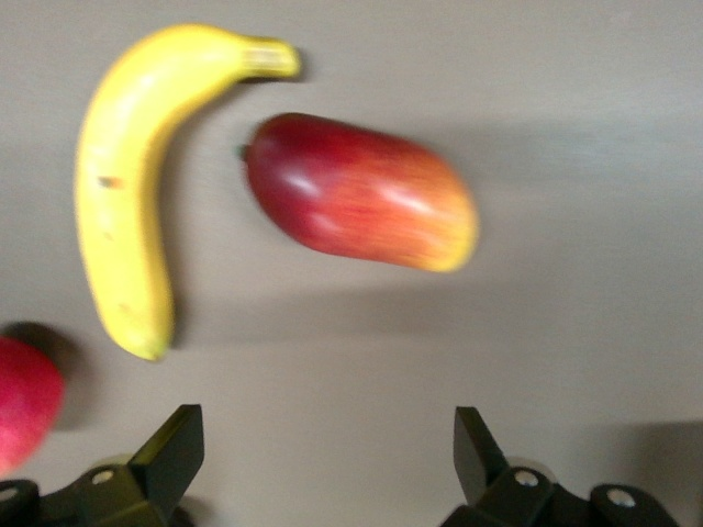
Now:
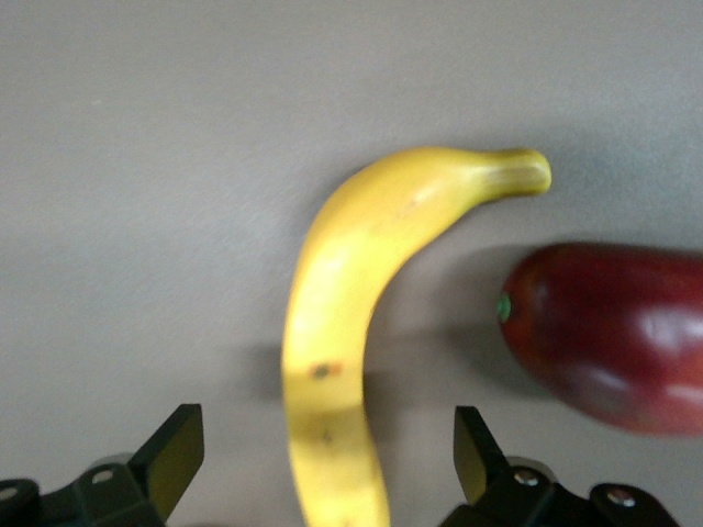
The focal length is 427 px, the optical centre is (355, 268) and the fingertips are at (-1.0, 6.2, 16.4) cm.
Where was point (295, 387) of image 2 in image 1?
[86, 192]
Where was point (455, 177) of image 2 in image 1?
[216, 49]
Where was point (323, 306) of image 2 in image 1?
[107, 133]
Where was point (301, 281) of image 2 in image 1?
[91, 111]
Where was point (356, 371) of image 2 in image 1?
[132, 188]
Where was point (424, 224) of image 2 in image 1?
[191, 83]
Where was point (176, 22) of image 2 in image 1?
out of view
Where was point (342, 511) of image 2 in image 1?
[122, 297]
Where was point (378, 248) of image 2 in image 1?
[155, 95]
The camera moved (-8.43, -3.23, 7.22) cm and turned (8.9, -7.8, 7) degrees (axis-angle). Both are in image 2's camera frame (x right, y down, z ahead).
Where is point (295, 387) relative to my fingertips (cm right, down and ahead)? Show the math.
In image 1: (86, 192)
Lens distortion: small
Corrected for the turn = (86, 192) rotated by (-8.9, 7.8, -7) degrees = (161, 289)
Shift in x = 161 − 295 = -134 px
Pixels from centre = 161 − 355 = -194 px
Depth = (focal length × move right − pixels from centre × move ahead) / shift = (427 × (-8.43) − (-194) × 7.22) / (-134) = (-3599.61 − (-1400.68)) / (-134) = -2198.93 / (-134) = 16.4 cm
Right of the camera = (x − centre x) × depth / focal length = (295 − 355) × 16.4 / 427 = -2.3 cm
Down from the camera = (y − centre y) × depth / focal length = (387 − 268) × 16.4 / 427 = 4.6 cm
From the fingertips = (right, down, depth) − fingertips = (-2.3, 4.6, 16.4) − (-1.0, 6.2, 16.4) = (-1.3, -1.6, 0.0) cm
Between the fingers? maybe
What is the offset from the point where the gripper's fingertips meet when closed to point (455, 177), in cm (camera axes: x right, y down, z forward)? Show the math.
In image 1: (216, 49)
Lens distortion: small
Corrected for the turn = (216, 49) rotated by (-8.9, 7.8, -7) degrees = (265, 146)
Shift in x = 265 − 455 = -190 px
Pixels from centre = 265 − 355 = -90 px
Depth = (focal length × move right − pixels from centre × move ahead) / shift = (427 × (-8.43) − (-90) × 7.22) / (-190) = (-3599.61 − (-649.8)) / (-190) = -2949.81 / (-190) = 15.5 cm
Right of the camera = (x − centre x) × depth / focal length = (455 − 355) × 15.5 / 427 = 3.6 cm
Down from the camera = (y − centre y) × depth / focal length = (177 − 268) × 15.5 / 427 = -3.3 cm
From the fingertips = (right, down, depth) − fingertips = (3.6, -3.3, 15.5) − (-1.0, 6.2, 16.4) = (4.6, -9.5, -0.9) cm
Between the fingers? no
